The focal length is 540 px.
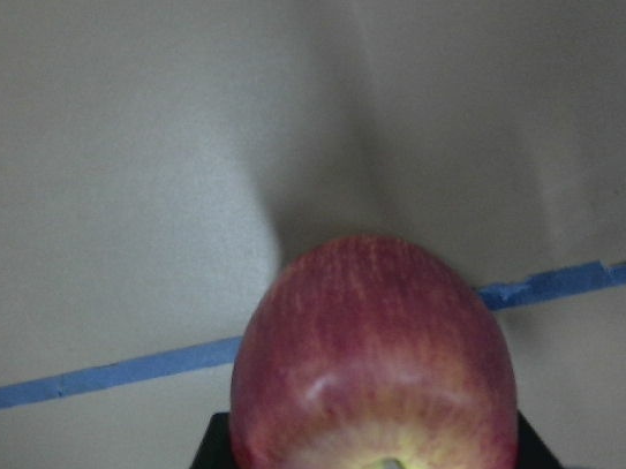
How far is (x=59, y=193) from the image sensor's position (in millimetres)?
168

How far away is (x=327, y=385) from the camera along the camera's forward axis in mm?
116

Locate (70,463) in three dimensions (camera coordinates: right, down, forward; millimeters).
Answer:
(-99, 94, 221)

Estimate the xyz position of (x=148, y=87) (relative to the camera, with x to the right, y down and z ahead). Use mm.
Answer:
(-46, -41, 151)

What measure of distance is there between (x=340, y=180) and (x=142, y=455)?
0.141 meters

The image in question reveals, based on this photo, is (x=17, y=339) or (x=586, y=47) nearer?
(x=586, y=47)

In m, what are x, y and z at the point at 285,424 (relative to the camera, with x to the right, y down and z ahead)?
(-0.006, 0.042, 0.117)

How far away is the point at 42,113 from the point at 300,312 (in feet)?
0.320

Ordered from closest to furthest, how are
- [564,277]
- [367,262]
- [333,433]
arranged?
[333,433] < [367,262] < [564,277]

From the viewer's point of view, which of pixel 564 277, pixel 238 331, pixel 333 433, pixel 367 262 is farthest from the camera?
pixel 238 331

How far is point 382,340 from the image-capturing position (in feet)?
0.387

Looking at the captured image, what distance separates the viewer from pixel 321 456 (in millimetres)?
116

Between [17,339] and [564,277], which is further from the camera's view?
[17,339]

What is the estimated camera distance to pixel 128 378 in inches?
7.75

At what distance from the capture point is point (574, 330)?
0.166 m

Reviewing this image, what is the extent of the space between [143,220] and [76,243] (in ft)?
0.084

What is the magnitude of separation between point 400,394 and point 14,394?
0.166 m

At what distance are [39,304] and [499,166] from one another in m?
0.158

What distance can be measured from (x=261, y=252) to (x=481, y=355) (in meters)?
0.075

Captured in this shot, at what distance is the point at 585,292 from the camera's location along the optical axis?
0.525 ft

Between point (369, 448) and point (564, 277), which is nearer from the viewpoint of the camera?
point (369, 448)

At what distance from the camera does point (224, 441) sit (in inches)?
5.22

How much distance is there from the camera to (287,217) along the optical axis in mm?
162
